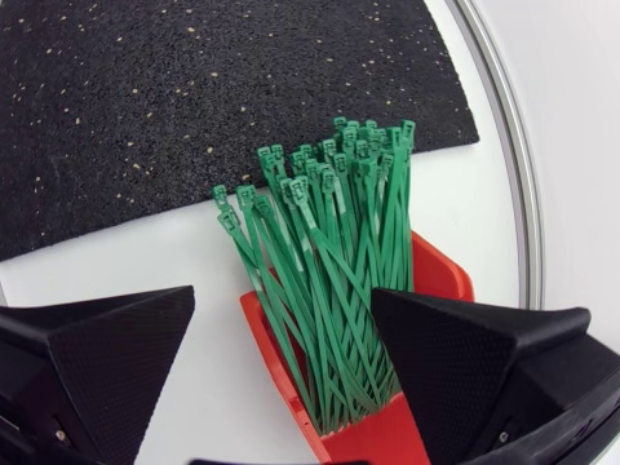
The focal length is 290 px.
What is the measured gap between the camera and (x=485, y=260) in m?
0.359

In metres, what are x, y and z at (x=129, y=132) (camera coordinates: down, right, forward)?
(-0.084, -0.151, 0.204)

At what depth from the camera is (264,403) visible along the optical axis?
264 millimetres

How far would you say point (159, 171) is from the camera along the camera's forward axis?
0.215m

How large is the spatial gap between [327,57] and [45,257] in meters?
0.337

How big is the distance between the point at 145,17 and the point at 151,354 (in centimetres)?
29.8

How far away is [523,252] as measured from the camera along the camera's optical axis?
1.268ft

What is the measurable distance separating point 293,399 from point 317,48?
0.300m

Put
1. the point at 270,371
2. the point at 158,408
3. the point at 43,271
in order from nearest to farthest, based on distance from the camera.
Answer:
1. the point at 270,371
2. the point at 43,271
3. the point at 158,408

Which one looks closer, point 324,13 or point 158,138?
point 158,138

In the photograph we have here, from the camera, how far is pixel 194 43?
215 millimetres

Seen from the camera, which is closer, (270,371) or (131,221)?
(270,371)

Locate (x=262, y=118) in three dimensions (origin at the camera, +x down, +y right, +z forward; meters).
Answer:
(-0.100, -0.040, 0.241)

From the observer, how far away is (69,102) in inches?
7.07

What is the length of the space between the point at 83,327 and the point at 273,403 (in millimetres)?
275

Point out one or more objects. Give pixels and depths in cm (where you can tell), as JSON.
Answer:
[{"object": "red box", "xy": [434, 279], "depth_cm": 20.3}, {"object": "ties", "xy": [330, 246]}]

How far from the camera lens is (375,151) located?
175mm

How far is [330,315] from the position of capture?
20.2cm
